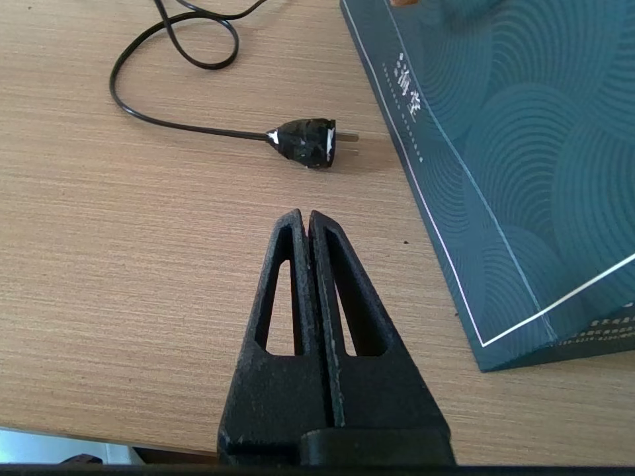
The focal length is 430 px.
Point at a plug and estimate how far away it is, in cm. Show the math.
Pixel: (305, 137)
Endpoints: (312, 118), (312, 168)
Apparent size = 168 - 118 = 50 px
Actual size ≈ 3.0 cm
Distance from the camera = focal length * actual size / apparent size = 430 * 3.0 / 50 = 25.8 cm
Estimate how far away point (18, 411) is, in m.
0.205
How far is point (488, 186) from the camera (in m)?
0.191
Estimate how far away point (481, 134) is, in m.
0.189
